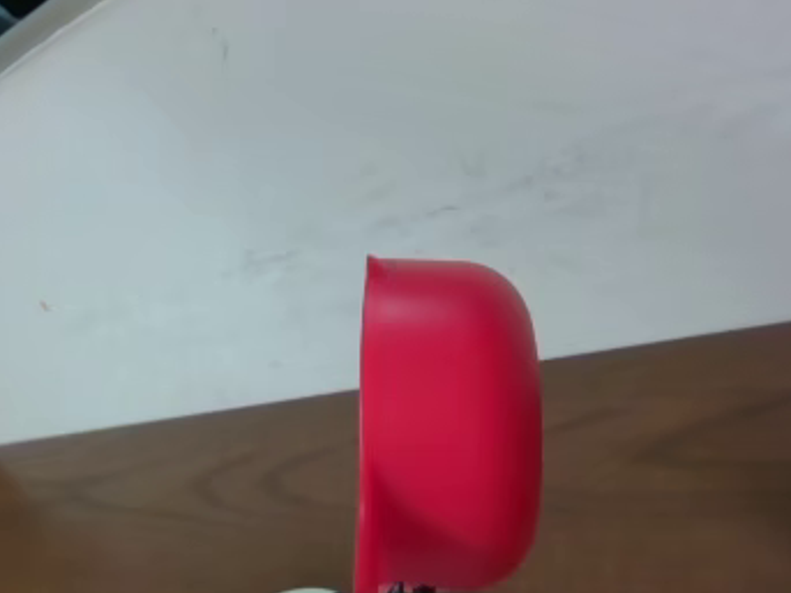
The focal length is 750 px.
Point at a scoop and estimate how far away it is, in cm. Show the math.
Pixel: (448, 358)
Endpoints: (445, 587), (456, 262)
Size in pixels = √((456 − 445)² + (587 − 262)²) = 325 px
True size ≈ 4.7 cm
Depth = focal length × true size ÷ size in pixels = 750 × 4.7 ÷ 325 = 10.8 cm
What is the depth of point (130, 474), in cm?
76.3
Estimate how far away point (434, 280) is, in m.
0.109
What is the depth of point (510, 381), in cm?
10.1
